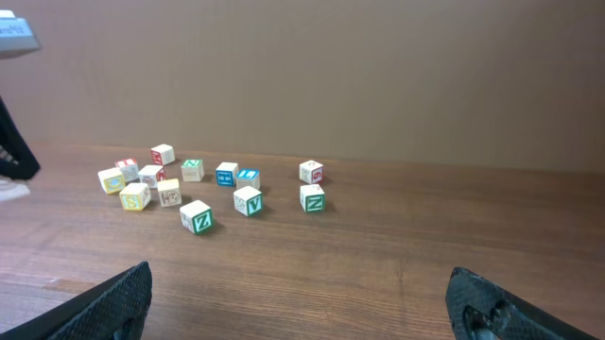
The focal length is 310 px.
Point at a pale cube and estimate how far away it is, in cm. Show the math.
Location: (196, 212)
Edges: (190, 203), (203, 232)
Span in the image = √((203 − 190)² + (232 − 203)²) = 32 px
True span ≈ 4.2 cm
Depth = focal length × true span / span in the image = 310 × 4.2 / 32 = 40.7 cm
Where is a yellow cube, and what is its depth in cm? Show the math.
Location: (135, 195)
Edges: (135, 183), (135, 210)
Span in the image = 210 − 183 = 27 px
True span ≈ 4.0 cm
Depth = focal length × true span / span in the image = 310 × 4.0 / 27 = 45.9 cm
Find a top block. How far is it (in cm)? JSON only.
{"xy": [163, 152], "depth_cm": 59.3}
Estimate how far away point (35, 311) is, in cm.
30.1
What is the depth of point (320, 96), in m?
0.587
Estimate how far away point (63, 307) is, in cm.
6.6
